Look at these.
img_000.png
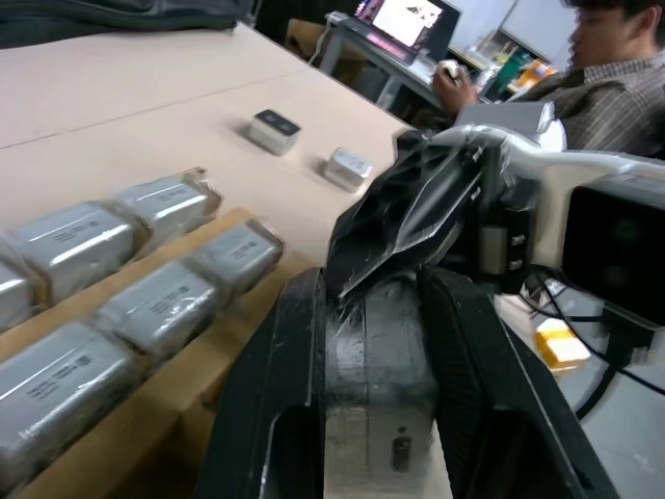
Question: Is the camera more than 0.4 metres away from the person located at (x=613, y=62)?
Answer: yes

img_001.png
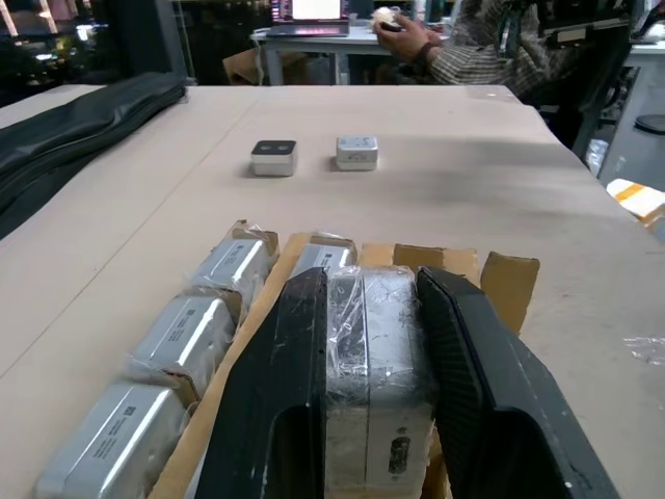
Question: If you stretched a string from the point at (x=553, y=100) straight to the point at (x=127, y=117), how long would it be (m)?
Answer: 0.844 metres

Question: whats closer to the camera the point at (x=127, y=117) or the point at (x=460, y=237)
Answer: the point at (x=460, y=237)

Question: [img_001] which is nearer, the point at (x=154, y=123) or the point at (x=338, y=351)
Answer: the point at (x=338, y=351)

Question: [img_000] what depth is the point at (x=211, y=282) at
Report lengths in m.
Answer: 0.173 metres

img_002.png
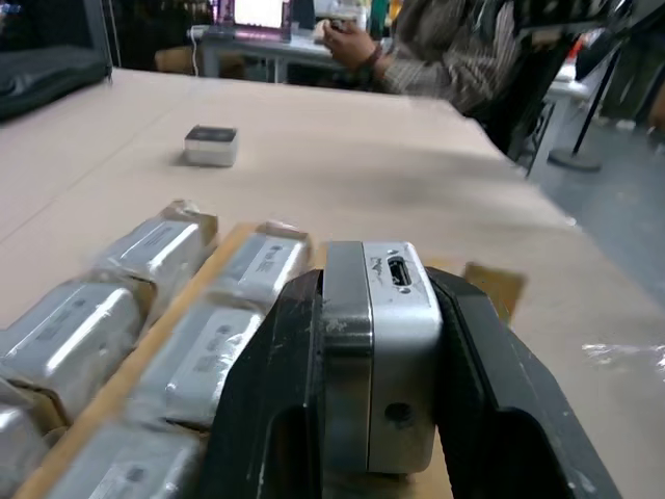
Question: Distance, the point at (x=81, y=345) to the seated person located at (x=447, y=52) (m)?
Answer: 0.971 metres

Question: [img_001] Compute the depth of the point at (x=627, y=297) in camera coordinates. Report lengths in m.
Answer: 0.235 metres

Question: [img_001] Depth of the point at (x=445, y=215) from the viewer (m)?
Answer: 0.321 metres

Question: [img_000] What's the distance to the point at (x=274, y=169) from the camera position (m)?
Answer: 0.372 metres

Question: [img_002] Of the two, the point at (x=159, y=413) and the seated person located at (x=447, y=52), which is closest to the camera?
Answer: the point at (x=159, y=413)

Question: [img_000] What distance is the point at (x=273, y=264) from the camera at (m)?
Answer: 0.213 metres

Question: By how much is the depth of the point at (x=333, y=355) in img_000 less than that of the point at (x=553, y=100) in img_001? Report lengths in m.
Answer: 0.799 metres

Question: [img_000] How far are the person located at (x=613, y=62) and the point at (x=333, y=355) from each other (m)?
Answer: 1.052 metres

